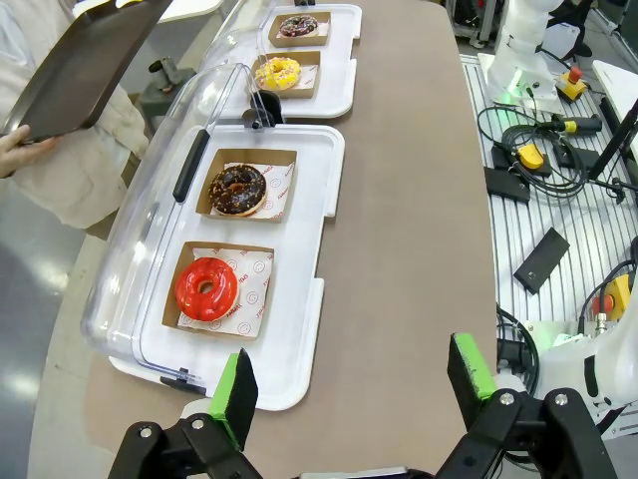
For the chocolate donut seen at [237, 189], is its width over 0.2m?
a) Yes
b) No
b
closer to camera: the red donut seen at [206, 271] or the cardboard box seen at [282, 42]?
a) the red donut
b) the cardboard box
a
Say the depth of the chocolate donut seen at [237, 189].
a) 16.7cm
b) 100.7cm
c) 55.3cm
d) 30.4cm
c
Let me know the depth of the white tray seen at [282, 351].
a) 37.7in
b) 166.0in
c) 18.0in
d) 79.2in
c
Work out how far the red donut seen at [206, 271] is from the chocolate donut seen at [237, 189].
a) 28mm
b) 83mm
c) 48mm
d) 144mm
d
